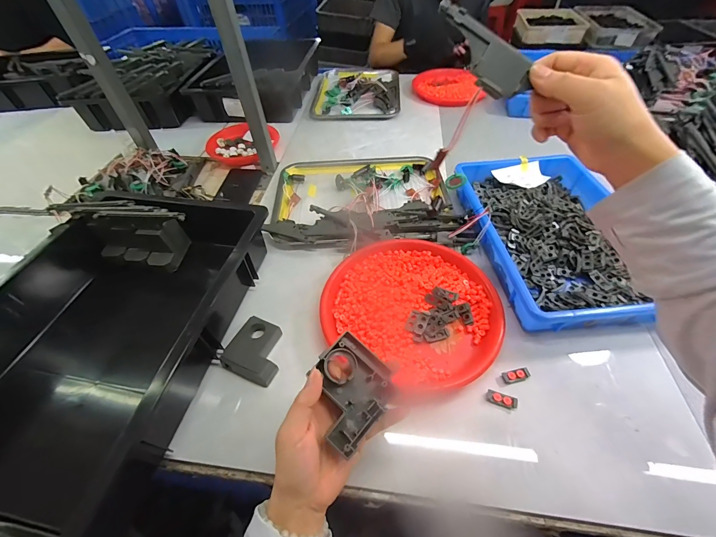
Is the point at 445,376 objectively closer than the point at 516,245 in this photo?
Yes

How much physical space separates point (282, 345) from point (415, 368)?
191mm

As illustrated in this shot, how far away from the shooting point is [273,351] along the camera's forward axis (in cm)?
43.6

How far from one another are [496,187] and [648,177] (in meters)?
0.397

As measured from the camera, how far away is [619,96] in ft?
0.765

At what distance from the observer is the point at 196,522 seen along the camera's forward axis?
638 mm

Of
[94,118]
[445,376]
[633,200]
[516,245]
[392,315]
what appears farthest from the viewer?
[94,118]

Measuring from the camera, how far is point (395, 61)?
1.145m

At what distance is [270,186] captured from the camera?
727mm

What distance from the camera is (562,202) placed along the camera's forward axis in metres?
0.584

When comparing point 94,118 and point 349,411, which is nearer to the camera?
point 349,411

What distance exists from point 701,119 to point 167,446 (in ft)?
3.762

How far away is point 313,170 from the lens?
0.721 metres

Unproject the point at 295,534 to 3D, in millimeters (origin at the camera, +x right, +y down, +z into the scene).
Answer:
(-50, 215, 250)

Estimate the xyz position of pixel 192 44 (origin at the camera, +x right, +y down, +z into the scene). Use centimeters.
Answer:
(-58.2, -78.9, 108.9)

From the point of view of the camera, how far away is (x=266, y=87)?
0.858 m

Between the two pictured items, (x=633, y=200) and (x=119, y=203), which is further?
(x=119, y=203)

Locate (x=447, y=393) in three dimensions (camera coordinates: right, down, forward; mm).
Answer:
(114, 160, 393)

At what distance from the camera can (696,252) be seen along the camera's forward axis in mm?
237

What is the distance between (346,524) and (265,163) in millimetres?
725

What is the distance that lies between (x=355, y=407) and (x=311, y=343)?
170 mm

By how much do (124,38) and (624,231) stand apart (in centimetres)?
250.3

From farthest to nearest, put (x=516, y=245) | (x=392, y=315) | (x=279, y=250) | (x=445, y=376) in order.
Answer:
(x=279, y=250)
(x=516, y=245)
(x=392, y=315)
(x=445, y=376)
